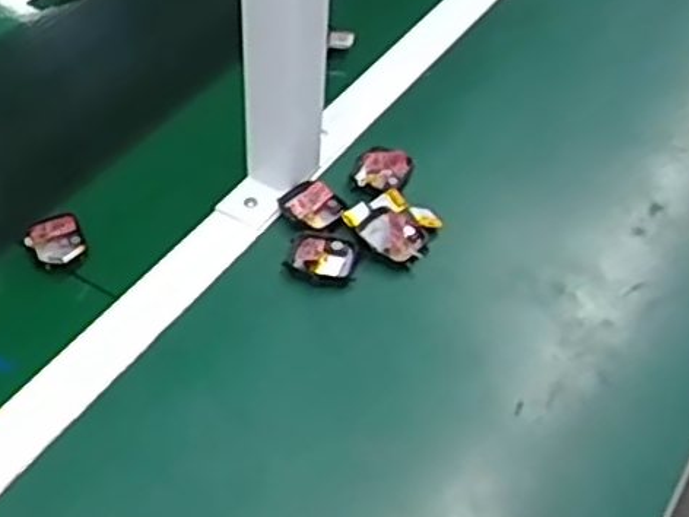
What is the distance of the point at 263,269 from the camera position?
56.5 centimetres

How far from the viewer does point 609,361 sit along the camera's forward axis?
0.53 metres

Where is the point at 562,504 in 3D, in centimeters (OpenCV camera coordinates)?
(11.5, 13.1, 47.2)

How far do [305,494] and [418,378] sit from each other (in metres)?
0.10

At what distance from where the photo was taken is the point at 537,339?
0.54 metres

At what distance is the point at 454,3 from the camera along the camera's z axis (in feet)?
4.62

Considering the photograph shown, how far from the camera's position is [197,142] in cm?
59.3

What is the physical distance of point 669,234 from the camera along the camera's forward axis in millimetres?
613

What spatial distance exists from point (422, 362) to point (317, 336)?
65 millimetres

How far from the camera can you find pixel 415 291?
564 mm

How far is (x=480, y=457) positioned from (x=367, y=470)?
0.06m

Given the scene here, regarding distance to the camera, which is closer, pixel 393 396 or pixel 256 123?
pixel 393 396

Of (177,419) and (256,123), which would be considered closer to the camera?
(177,419)

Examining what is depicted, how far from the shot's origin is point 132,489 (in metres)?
0.46

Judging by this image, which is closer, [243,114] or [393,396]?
[393,396]

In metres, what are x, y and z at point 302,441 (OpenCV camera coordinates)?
(-0.023, 0.102, 0.479)

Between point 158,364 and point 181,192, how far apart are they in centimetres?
14.7

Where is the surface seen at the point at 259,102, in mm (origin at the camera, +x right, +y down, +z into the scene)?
(-57, -103, 573)

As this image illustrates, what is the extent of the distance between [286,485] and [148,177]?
24.4 cm

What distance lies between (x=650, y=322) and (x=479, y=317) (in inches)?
4.03

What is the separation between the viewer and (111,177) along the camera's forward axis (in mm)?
588
